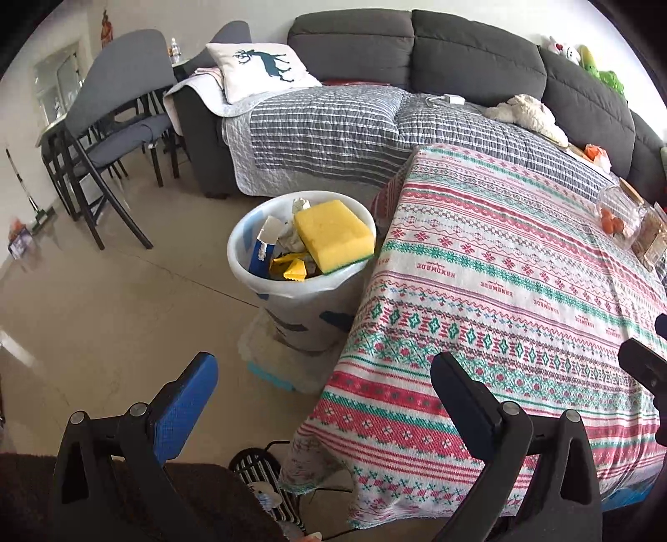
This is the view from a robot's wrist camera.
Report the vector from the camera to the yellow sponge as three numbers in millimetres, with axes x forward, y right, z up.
(249, 10, 40)
